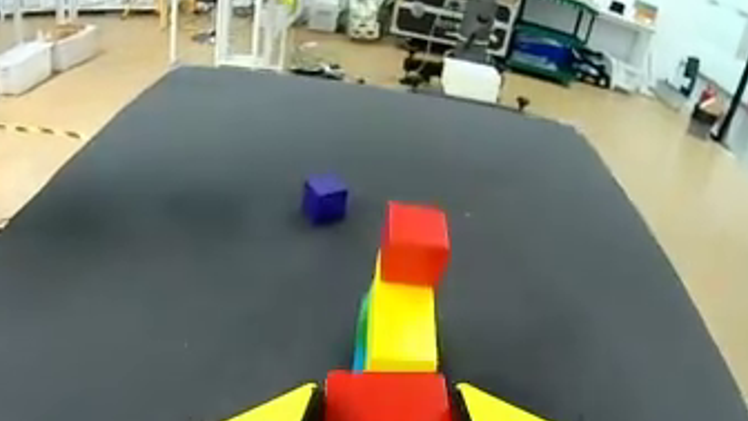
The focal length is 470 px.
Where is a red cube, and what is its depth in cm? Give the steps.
Pixel: (417, 230)
Endpoints: (410, 283), (421, 208)
Span in pixels = √((421 − 410)² + (283 − 208)²) = 76 px
Physical span ≈ 3.9 cm
Depth = focal length × physical span / span in pixels = 470 × 3.9 / 76 = 24.1 cm
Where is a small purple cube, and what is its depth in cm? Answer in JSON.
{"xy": [328, 192], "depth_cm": 41.0}
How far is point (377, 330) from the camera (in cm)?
21.7
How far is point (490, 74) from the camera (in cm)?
247.3
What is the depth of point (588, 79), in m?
3.942
